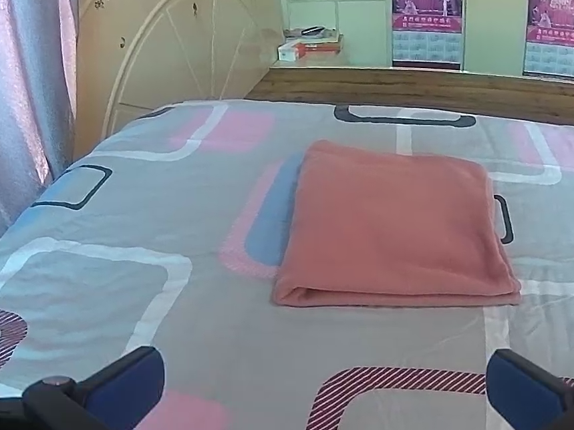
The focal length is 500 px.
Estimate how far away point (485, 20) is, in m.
2.460
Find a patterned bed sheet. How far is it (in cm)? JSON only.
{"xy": [125, 290], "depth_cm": 49.0}
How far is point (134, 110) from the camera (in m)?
1.208
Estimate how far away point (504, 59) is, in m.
2.562
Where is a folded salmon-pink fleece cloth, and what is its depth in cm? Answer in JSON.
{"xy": [393, 230], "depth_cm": 55.0}
